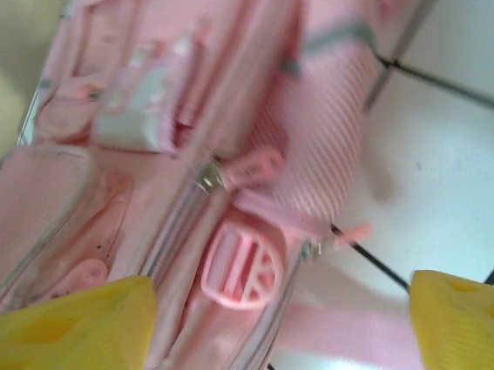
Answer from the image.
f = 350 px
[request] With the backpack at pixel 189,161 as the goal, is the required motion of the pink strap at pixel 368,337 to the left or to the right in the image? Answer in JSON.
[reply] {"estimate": "left"}
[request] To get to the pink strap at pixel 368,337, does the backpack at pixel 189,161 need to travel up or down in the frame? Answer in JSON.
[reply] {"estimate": "down"}
